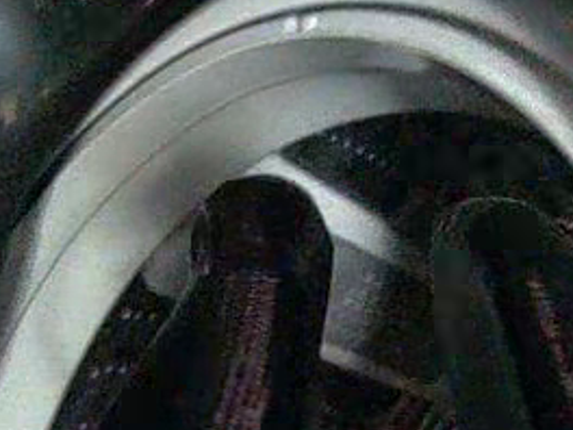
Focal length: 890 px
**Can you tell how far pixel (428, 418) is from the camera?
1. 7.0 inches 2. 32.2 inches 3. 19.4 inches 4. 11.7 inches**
3.

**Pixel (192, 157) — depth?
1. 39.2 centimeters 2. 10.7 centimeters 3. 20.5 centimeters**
1.

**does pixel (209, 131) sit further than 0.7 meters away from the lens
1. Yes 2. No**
2.

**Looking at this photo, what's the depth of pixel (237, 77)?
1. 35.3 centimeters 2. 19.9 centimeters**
1.

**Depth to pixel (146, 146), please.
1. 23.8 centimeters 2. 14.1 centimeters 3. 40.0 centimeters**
3.

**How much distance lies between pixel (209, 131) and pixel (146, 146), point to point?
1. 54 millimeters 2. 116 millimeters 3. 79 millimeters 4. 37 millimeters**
4.

